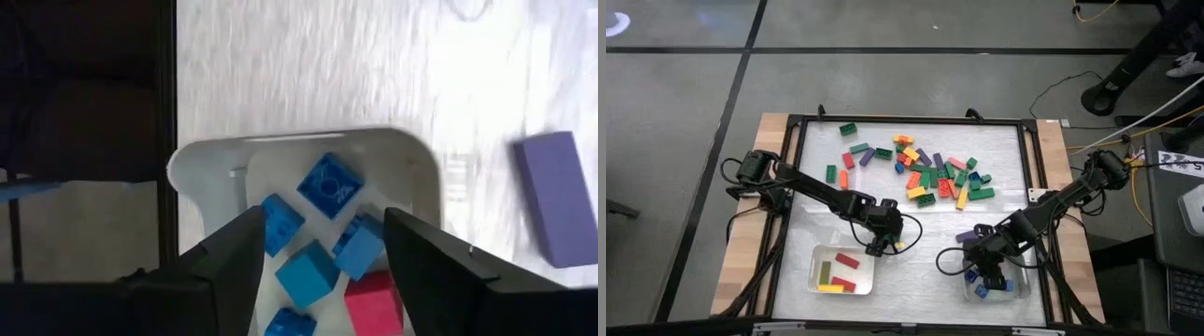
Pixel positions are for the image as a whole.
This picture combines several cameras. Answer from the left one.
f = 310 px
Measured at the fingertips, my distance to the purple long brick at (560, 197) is 14.9 cm.
